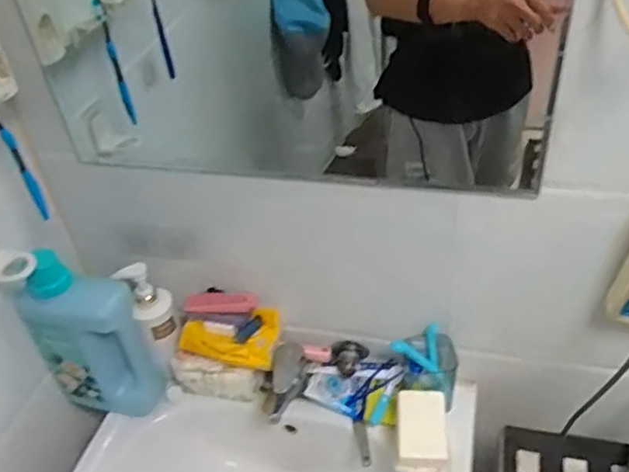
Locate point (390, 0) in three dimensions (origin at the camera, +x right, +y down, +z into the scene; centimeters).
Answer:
(14.6, -44.8, 121.0)

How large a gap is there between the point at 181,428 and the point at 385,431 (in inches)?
12.88

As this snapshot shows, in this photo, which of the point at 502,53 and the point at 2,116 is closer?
the point at 2,116

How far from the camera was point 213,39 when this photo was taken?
5.070 ft

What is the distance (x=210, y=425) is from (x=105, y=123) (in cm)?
53.4

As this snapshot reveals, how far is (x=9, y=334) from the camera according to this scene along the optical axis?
91.2cm

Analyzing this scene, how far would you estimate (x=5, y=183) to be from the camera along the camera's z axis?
0.819 meters

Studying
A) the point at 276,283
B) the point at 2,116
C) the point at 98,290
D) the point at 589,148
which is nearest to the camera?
the point at 589,148

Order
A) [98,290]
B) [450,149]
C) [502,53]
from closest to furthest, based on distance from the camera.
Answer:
[98,290] < [502,53] < [450,149]

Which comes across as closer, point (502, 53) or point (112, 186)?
point (112, 186)

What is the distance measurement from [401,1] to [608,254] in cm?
65.8

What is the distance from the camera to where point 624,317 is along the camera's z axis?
0.761 m

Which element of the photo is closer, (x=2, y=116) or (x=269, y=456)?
(x=2, y=116)

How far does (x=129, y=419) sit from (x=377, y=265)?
473 mm

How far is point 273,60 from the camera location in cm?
186.6

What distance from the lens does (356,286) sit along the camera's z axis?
0.965m

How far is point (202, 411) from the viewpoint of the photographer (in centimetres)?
100.4

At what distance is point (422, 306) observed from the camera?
37.34 inches

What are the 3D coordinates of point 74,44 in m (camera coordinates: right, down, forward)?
(-0.323, -0.257, 0.854)

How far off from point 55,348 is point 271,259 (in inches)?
13.71

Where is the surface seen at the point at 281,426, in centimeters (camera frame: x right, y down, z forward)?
(-5.3, 30.8, 99.6)

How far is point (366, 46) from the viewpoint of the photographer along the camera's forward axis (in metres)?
2.234

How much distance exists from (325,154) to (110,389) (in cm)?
158.6
